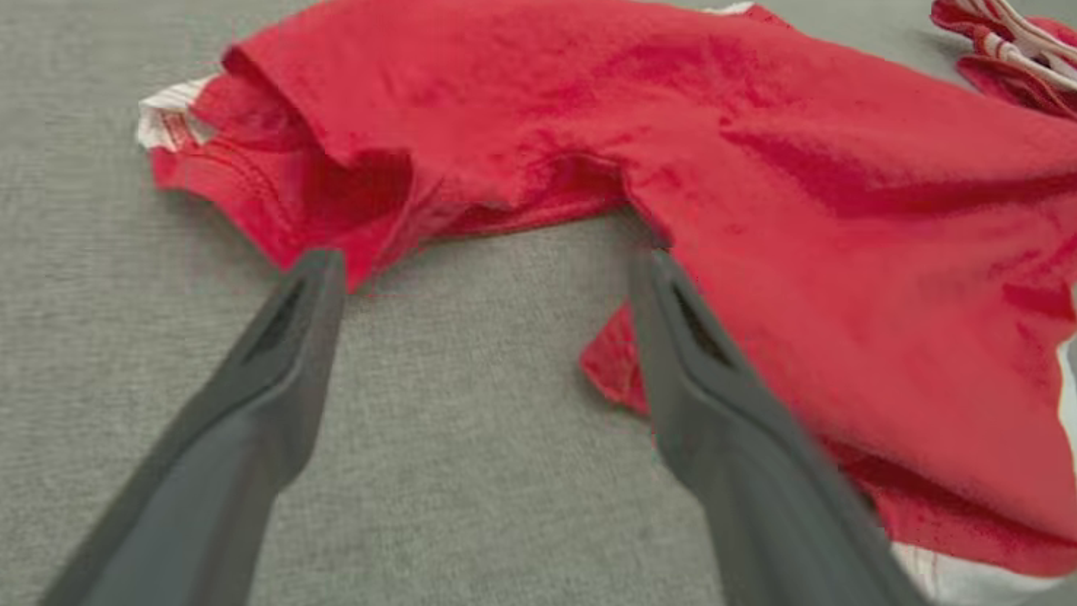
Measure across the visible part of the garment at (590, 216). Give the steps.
Real size ≈ 31.4 cm
Edge pixels: (204, 80), (1071, 386)
Size in pixels = √((1071 − 204)² + (386 − 80)²) = 919 px
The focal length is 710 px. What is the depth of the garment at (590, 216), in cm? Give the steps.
Depth = focal length × real size / size in pixels = 710 × 31.4 / 919 = 24.3 cm
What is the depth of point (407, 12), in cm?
23.9
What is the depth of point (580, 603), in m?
0.167
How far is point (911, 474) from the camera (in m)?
0.191
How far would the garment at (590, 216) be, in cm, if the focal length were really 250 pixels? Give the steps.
Depth = focal length × real size / size in pixels = 250 × 31.4 / 919 = 8.5 cm
